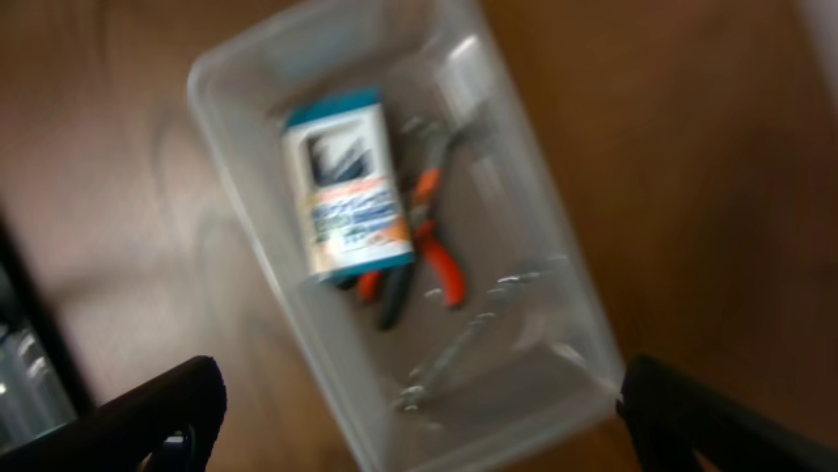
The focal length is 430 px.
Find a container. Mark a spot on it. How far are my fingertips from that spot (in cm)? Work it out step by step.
Where the fingertips would meet: pixel (414, 390), depth ≈ 9.5 cm
Container: pixel (528, 387), depth ≈ 38.4 cm
Ahead = object depth − fingertip depth = 38.4 − 9.5 = 28.9 cm
Right of the fingertips ≈ 10.3 cm
Down from the fingertips ≈ 10.4 cm
Distance = √(ahead² + right² + down²) = √(28.9² + 10.3² + 10.4²) = 32.4 cm
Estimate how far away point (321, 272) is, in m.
0.332
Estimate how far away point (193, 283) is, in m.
0.371
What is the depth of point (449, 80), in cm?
36.4
